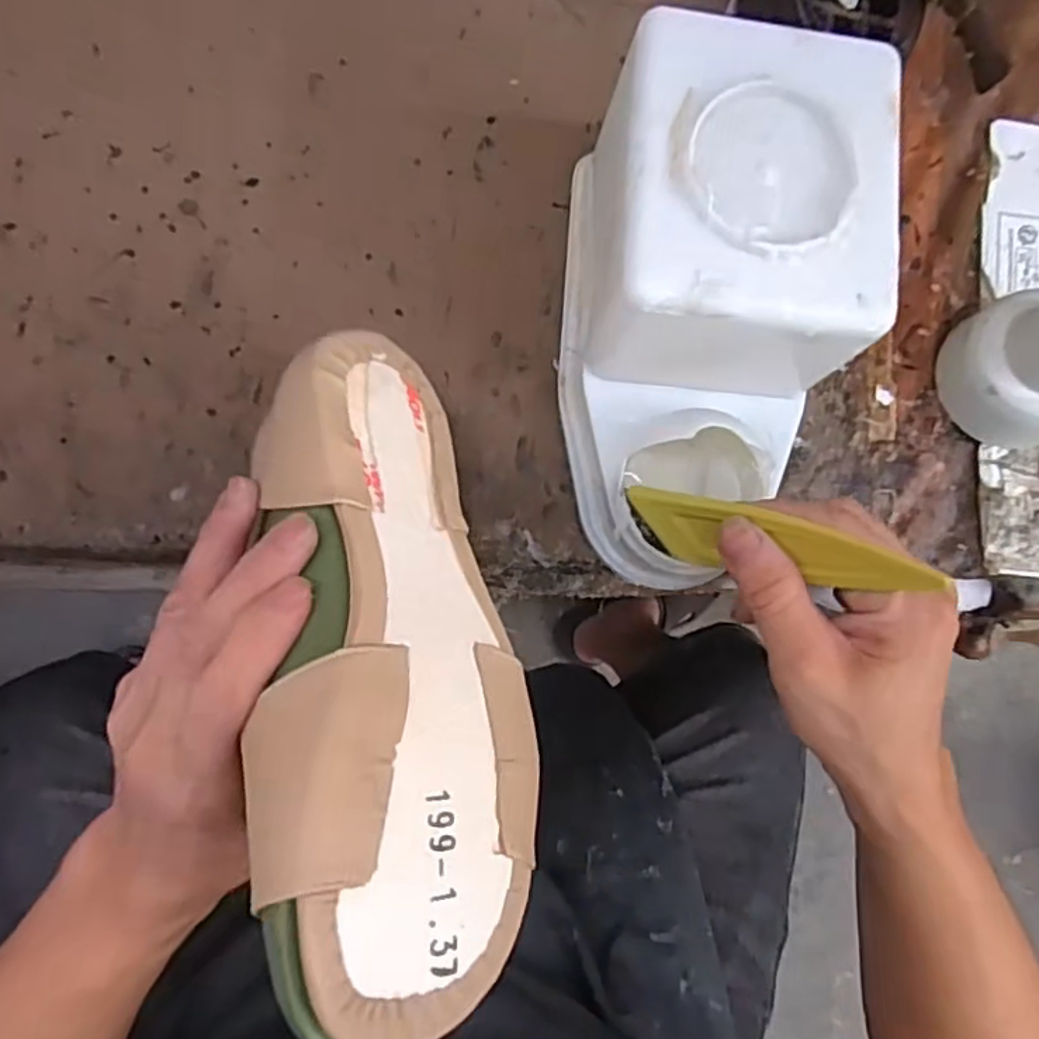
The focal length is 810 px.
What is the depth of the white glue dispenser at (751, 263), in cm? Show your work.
Opposite edges: (730, 15), (690, 591)
Actual size: about 23.7 cm
Apparent size = sqrt((730 - 690)^2 + (591 - 15)^2) = 577 px
Distance from the camera = focal length * actual size / apparent size = 810 * 23.7 / 577 = 33.3 cm
